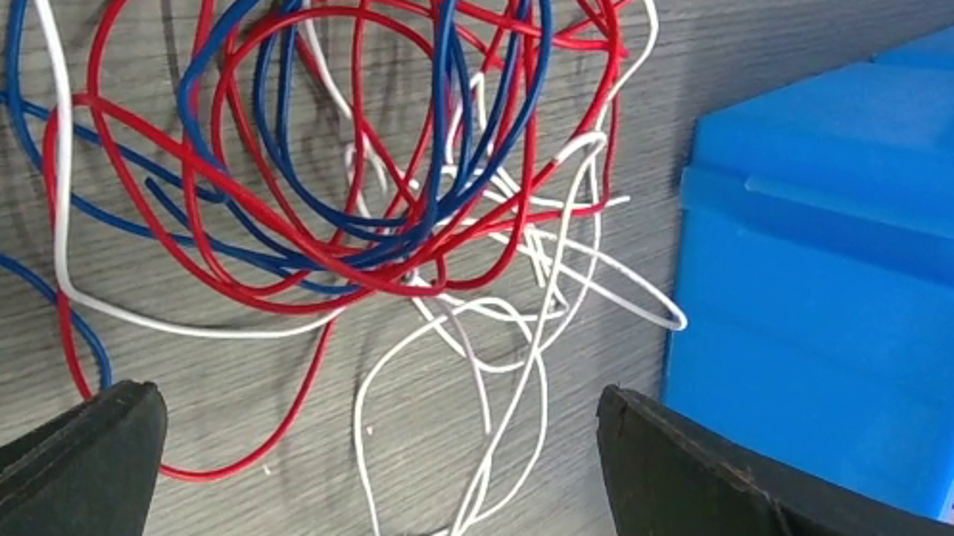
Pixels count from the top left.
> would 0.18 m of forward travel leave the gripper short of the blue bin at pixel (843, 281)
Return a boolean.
false
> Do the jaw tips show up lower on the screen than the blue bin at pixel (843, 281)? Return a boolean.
True.
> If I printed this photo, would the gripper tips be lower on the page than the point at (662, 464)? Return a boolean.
False.
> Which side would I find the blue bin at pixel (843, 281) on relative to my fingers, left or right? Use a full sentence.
With the gripper as reference, the blue bin at pixel (843, 281) sits to the right.
